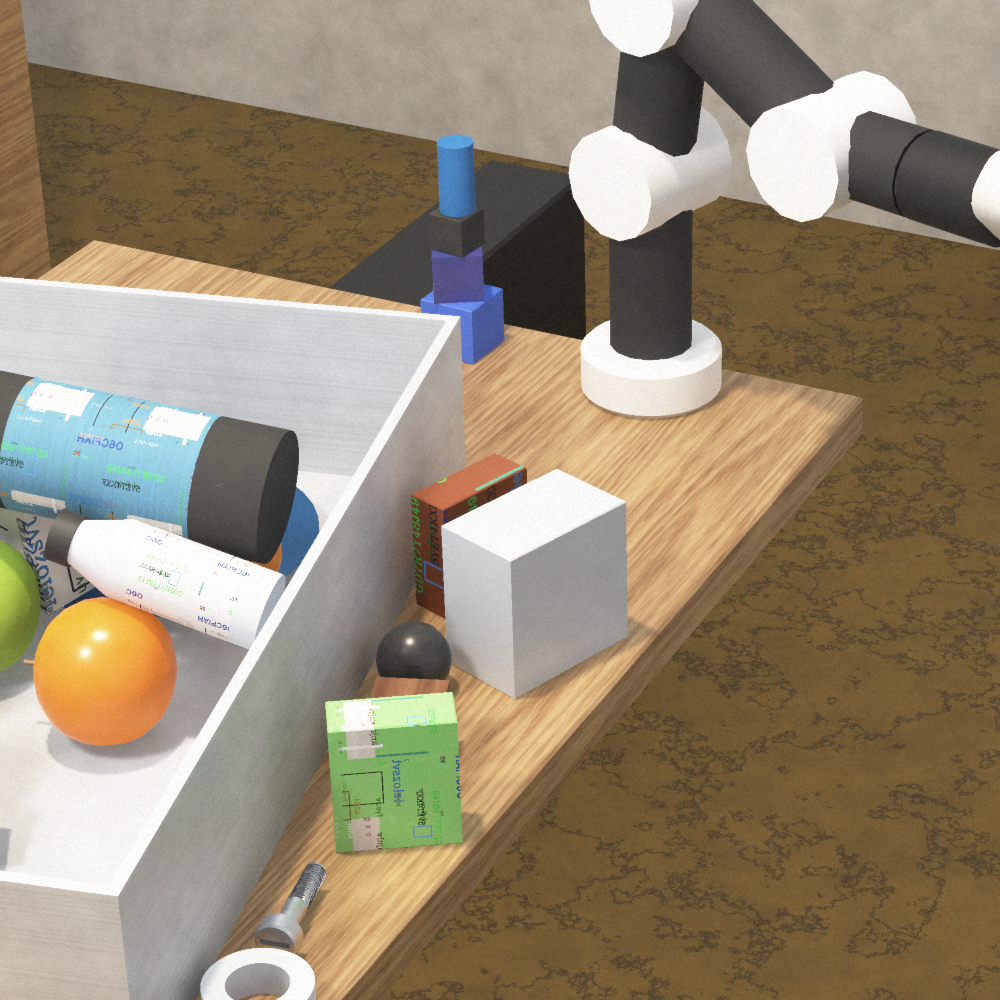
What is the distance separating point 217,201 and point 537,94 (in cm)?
51.1

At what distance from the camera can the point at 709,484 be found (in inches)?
75.23

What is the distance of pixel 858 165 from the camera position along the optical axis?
179.5cm

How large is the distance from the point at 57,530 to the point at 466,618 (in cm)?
23.7

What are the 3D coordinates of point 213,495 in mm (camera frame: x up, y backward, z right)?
(2, -1642, -156)

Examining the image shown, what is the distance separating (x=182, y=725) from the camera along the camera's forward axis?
1.684 m

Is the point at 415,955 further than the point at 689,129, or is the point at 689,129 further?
the point at 689,129

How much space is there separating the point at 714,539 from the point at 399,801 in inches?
14.29

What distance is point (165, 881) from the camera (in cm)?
141.7

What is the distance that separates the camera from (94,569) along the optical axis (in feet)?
5.359

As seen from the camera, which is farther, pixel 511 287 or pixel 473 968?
pixel 511 287

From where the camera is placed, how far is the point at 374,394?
6.211 ft

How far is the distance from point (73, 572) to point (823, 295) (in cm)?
254.7

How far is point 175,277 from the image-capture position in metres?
2.200

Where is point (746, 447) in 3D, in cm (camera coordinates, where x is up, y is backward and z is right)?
(3.4, -195.2, 16.0)

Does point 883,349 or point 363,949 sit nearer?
point 363,949

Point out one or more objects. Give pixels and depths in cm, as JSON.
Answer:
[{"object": "ball", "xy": [414, 652], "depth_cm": 168.2}, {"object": "cylinder", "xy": [456, 175], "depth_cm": 201.6}]

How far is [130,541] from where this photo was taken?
64.16 inches
